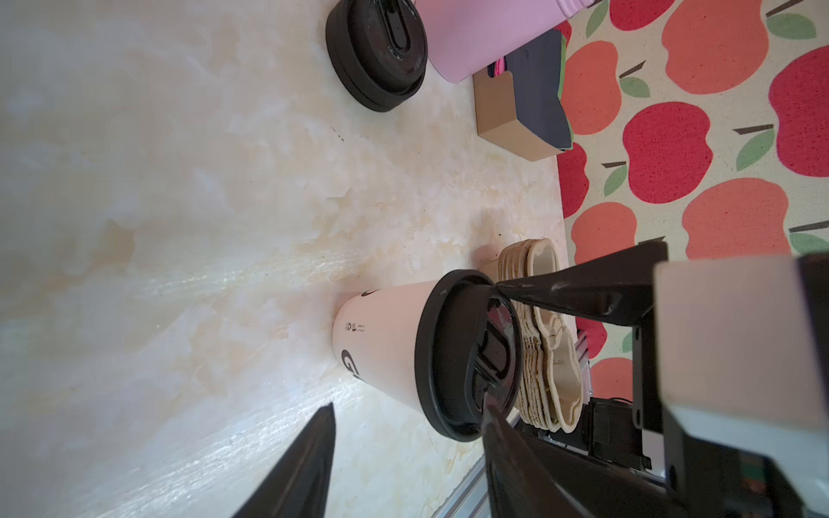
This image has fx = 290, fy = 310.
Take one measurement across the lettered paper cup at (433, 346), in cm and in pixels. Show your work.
Actual size ≈ 8.4 cm
Edges: (398, 400), (482, 274)
Size in pixels = sqrt((482 - 398)^2 + (400 - 274)^2) = 151 px
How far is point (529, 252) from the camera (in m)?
0.323
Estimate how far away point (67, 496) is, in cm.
12.8
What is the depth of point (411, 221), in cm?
30.1
